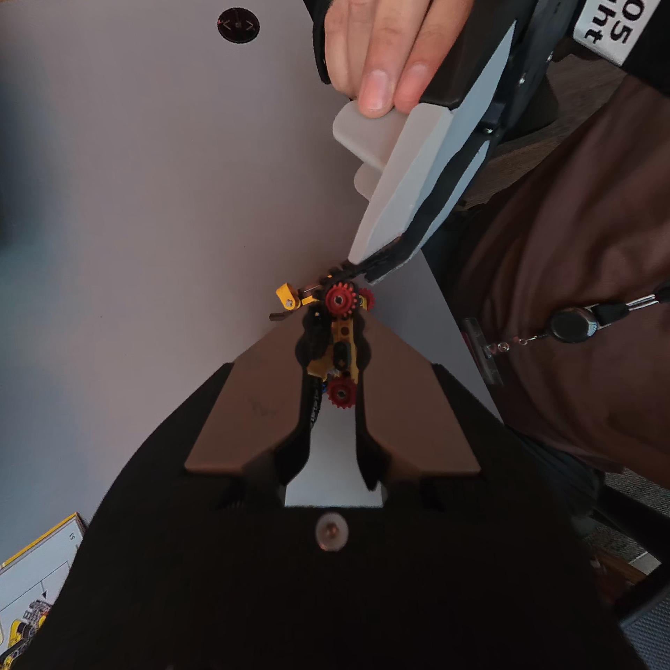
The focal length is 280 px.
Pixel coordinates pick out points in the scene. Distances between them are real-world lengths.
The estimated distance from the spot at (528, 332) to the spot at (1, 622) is 42.5 centimeters.
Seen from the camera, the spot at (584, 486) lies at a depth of 34.5 centimeters.
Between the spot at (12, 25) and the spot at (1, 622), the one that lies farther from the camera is the spot at (12, 25).
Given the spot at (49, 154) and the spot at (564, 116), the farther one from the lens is the spot at (564, 116).
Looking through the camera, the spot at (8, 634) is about 16.6 centimeters away.
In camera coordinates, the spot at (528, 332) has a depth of 25.7 centimeters.
